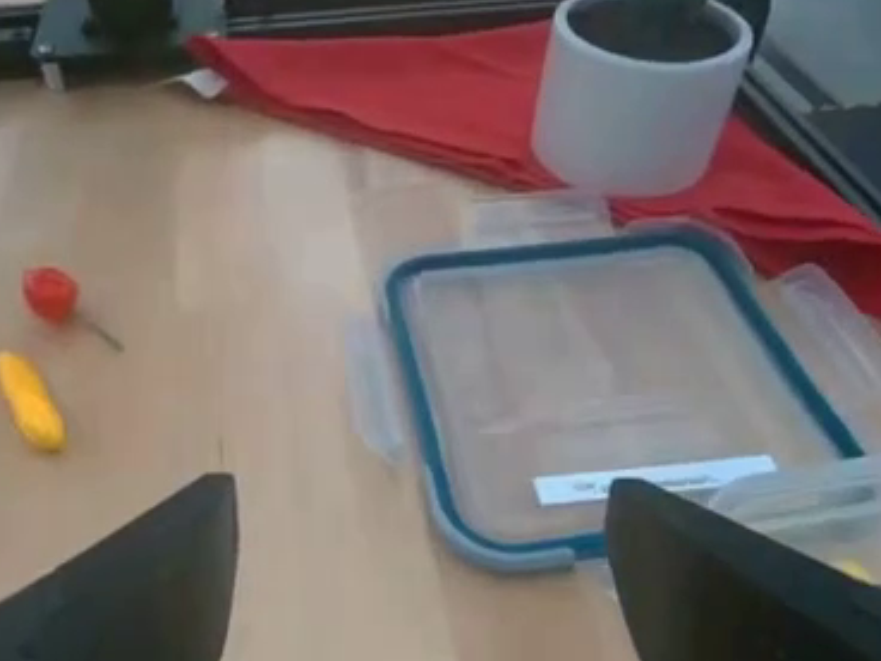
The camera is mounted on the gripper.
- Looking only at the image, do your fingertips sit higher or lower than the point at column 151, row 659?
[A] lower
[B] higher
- B
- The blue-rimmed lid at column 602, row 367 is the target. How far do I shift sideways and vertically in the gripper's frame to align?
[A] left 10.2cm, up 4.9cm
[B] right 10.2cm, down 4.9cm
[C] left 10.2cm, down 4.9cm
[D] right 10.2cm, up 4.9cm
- B
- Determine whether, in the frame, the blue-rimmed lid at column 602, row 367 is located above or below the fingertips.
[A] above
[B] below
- A
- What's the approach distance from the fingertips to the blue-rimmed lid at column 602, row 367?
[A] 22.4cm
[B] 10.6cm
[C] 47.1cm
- A
